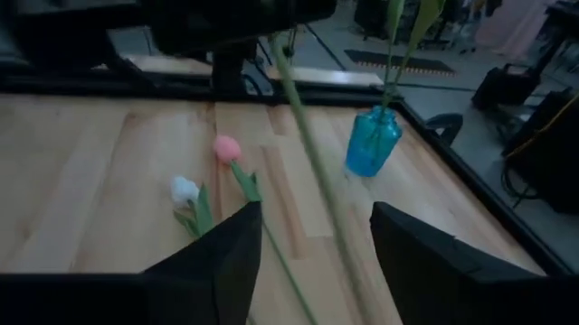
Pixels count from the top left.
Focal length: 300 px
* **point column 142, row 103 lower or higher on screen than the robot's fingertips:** higher
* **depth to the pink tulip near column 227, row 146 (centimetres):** 40.6
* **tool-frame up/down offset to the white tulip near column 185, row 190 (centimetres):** down: 9.4
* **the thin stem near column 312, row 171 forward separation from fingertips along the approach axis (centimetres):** 30.5
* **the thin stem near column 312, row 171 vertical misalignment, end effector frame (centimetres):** down: 10.6
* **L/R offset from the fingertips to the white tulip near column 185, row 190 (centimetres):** left: 13.5
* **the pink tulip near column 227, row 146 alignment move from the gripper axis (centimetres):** left: 10.1, then down: 6.4
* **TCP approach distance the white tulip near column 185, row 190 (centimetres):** 21.3
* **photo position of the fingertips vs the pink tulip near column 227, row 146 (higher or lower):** lower
